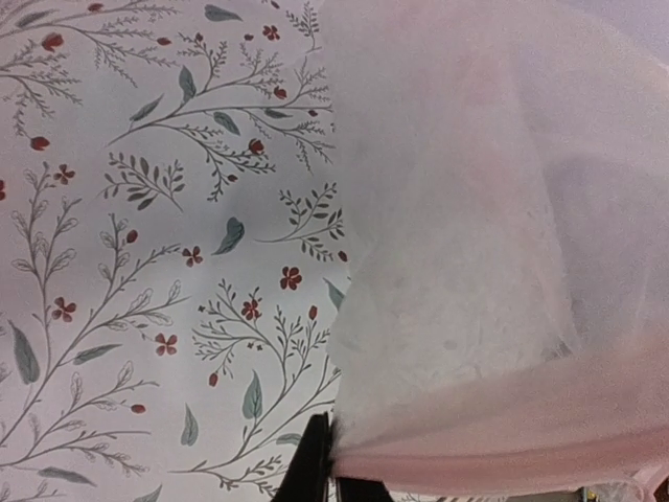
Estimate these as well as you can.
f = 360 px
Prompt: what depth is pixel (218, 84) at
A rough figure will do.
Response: 23 cm

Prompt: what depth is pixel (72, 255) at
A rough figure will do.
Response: 16 cm

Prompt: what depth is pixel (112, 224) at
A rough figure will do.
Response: 18 cm

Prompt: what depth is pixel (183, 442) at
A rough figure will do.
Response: 18 cm

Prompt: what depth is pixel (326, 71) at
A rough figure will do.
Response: 28 cm

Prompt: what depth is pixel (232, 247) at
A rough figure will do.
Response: 22 cm

